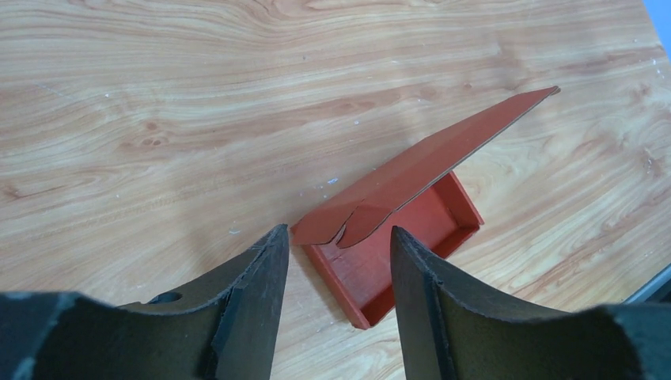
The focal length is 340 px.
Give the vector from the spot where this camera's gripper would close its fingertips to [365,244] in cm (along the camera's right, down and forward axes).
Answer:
(1.9, 2.0, 10.3)

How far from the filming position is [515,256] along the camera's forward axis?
308 millimetres

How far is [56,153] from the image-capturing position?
0.635 feet

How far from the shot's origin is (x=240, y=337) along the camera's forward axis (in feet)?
0.256

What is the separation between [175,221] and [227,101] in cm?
8.9

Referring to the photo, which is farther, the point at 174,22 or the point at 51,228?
the point at 174,22

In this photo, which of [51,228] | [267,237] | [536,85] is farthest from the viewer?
[536,85]

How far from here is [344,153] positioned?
0.264 m

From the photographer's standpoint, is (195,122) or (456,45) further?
(456,45)

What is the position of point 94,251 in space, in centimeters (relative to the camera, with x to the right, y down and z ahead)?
(-13.9, 3.3, 19.1)

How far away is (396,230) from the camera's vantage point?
14.1 centimetres

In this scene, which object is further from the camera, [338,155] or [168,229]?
[338,155]

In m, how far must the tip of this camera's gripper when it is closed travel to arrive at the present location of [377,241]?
0.112

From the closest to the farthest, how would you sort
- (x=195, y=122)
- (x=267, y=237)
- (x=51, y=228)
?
(x=267, y=237) → (x=51, y=228) → (x=195, y=122)

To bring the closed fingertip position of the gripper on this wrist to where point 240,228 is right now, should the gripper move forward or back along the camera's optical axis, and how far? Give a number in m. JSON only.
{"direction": "forward", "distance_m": 0.074}

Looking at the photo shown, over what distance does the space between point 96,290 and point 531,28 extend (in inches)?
18.69

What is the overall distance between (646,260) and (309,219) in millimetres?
398

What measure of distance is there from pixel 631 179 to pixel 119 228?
518 mm

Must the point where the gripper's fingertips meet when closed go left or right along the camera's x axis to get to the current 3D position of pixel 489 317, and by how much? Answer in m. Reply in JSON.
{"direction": "right", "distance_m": 0.026}

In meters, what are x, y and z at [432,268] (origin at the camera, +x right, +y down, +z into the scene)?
(0.026, 0.021, 0.097)

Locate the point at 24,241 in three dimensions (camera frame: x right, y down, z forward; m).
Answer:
(-0.169, 0.026, 0.180)

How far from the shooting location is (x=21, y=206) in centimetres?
18.3

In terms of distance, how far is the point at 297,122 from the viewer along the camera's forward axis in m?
0.254

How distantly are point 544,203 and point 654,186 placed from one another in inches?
7.97

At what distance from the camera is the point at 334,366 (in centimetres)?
22.8

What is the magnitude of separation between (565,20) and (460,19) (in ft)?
0.575

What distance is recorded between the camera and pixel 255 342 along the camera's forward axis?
0.305ft
